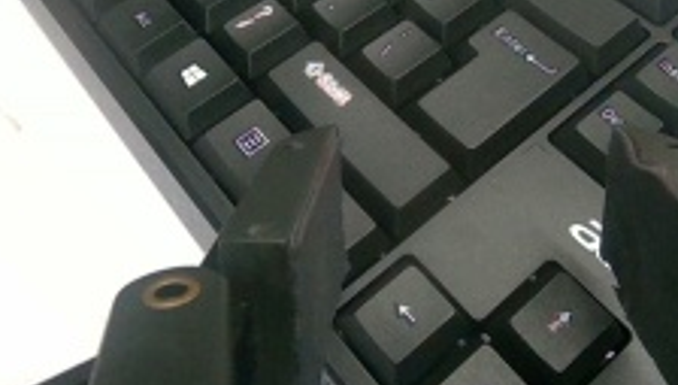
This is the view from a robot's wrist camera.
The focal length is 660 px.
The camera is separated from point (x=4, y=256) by sixteen centimetres.
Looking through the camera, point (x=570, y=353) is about eleven centimetres away.
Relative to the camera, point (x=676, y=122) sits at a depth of thirteen centimetres.
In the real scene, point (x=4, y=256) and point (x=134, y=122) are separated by four centimetres, point to point.
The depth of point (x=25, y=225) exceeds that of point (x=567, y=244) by four centimetres.
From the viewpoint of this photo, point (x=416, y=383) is eleven centimetres away.
